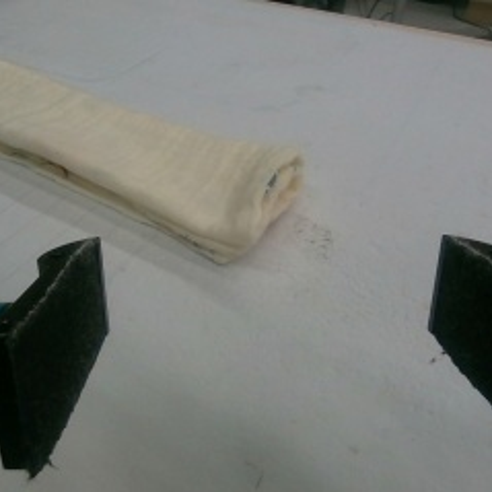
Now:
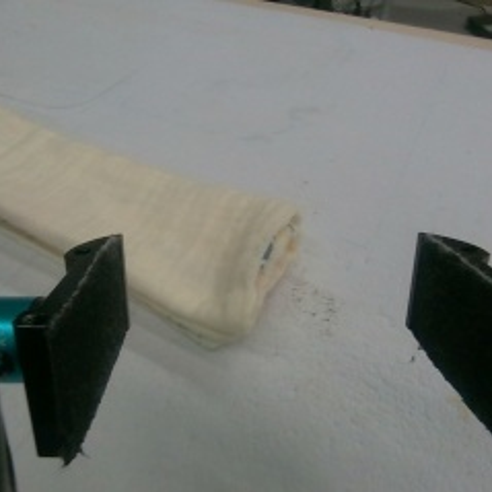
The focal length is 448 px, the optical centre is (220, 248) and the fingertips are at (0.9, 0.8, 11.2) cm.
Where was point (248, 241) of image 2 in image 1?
[255, 174]
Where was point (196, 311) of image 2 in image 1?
[210, 229]
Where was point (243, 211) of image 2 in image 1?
[253, 154]
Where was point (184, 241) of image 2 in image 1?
[201, 178]
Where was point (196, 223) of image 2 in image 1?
[211, 165]
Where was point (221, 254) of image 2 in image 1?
[232, 187]
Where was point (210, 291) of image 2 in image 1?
[222, 214]
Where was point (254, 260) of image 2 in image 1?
[260, 186]
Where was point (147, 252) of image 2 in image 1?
[169, 185]
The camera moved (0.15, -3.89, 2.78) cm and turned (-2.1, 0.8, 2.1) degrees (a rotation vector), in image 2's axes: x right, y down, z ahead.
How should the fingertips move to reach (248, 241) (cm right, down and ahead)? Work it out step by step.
Match in image 1: (255, 174)
Lens distortion: small
Without the rotation = (255, 174) rotated by (2.1, -0.8, -2.1) degrees = (246, 156)
Disparity in y = 156 - 241 = -85 px
Pixels from centre = 156 - 248 = -92 px
Depth = (focal length * move down - pixels from centre * move ahead) / disparity = (448 * (-3.89) - (-92) * 2.78) / (-85) = (-1742.72 - (-255.76)) / (-85) = -1486.96 / (-85) = 17.5 cm
Right of the camera = (x - centre x) * depth / focal length = (248 - 220) * 17.5 / 448 = 1.1 cm
Down from the camera = (y - centre y) * depth / focal length = (241 - 248) * 17.5 / 448 = -0.3 cm
Offset = (right, down, depth) - fingertips = (1.1, -0.3, 17.5) - (0.9, 0.8, 11.2) = (0.2, -1.1, 6.3) cm
If I closed now, would that point be between the fingertips? no
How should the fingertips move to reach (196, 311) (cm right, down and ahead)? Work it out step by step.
Match in image 1: (210, 229)
Lens distortion: small
Without the rotation = (210, 229) rotated by (2.1, -0.8, -2.1) degrees = (203, 213)
Disparity in y = 213 - 311 = -98 px
Pixels from centre = 213 - 248 = -35 px
Depth = (focal length * move down - pixels from centre * move ahead) / disparity = (448 * (-3.89) - (-35) * 2.78) / (-98) = (-1742.72 - (-97.3)) / (-98) = -1645.42 / (-98) = 16.8 cm
Right of the camera = (x - centre x) * depth / focal length = (196 - 220) * 16.8 / 448 = -0.9 cm
Down from the camera = (y - centre y) * depth / focal length = (311 - 248) * 16.8 / 448 = 2.4 cm
Offset = (right, down, depth) - fingertips = (-0.9, 2.4, 16.8) - (0.9, 0.8, 11.2) = (-1.8, 1.6, 5.6) cm
If I closed now, would that point be between the fingertips? no
